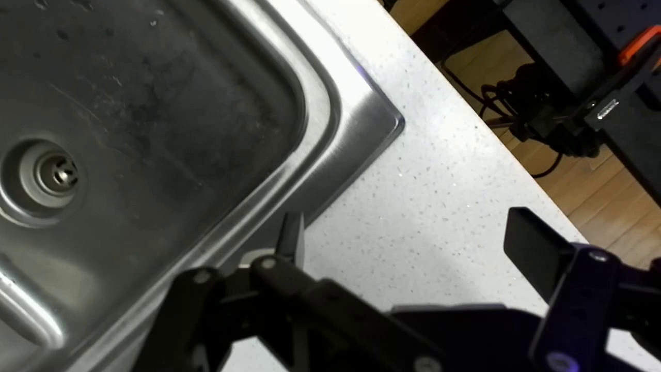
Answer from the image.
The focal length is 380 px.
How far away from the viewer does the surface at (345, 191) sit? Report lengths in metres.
0.308
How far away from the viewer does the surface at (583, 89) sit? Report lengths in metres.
0.399
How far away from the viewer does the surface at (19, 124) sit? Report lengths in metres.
0.393
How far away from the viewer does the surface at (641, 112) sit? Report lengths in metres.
0.376
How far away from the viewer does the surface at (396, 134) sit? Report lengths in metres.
0.302
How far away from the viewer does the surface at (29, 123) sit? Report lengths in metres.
0.393
